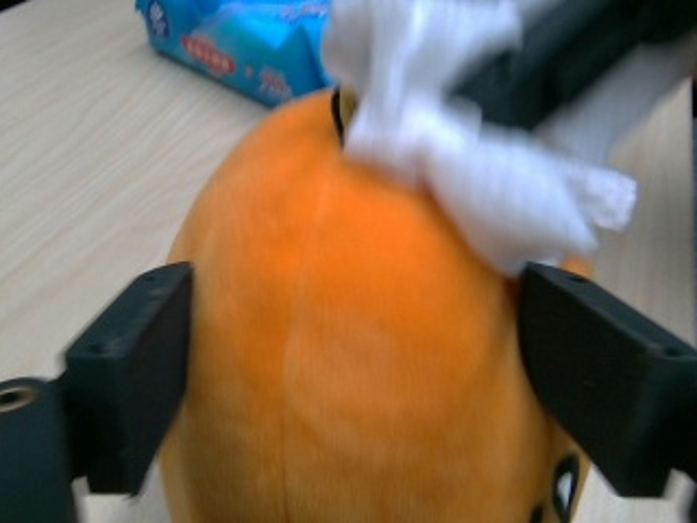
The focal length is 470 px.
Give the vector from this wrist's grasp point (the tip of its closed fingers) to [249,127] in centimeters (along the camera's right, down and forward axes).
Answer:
(-6.5, -9.4, 18.6)

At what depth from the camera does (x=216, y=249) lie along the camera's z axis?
0.087 metres

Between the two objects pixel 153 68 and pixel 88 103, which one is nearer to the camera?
pixel 88 103

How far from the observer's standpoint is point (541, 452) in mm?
86

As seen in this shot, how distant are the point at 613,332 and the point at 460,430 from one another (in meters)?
0.035

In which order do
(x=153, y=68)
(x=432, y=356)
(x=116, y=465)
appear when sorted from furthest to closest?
(x=153, y=68) > (x=432, y=356) > (x=116, y=465)

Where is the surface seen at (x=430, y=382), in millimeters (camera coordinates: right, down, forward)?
(14, 22, 86)

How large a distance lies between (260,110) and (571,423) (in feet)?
0.924

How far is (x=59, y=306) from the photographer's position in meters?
0.205

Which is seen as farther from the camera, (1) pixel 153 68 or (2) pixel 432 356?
(1) pixel 153 68

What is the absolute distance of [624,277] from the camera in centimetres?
21.7

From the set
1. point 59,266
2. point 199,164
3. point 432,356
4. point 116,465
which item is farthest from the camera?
point 199,164

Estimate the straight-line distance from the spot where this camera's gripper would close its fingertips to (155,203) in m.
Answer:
0.178

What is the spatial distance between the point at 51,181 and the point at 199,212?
0.737 feet

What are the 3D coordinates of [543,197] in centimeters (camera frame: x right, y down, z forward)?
(3.4, -1.1, 8.6)

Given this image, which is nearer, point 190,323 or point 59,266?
point 190,323

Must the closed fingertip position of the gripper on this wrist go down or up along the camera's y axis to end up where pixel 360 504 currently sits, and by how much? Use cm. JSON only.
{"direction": "down", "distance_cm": 3.3}

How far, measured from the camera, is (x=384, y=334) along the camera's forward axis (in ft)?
0.250

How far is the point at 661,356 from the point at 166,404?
7.3 centimetres

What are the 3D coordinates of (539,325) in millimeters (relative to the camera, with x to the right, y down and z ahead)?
(33, 11, 85)

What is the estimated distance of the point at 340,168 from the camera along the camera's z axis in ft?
0.320

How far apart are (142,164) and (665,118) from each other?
318 mm

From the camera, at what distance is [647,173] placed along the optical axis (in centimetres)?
26.5

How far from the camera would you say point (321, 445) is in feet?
0.244

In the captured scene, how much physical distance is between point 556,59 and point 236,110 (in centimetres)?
25.6

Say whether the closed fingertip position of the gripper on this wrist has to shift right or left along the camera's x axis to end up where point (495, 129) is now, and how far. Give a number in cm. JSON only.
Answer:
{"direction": "right", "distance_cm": 2.8}

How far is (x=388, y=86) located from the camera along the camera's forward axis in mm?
86
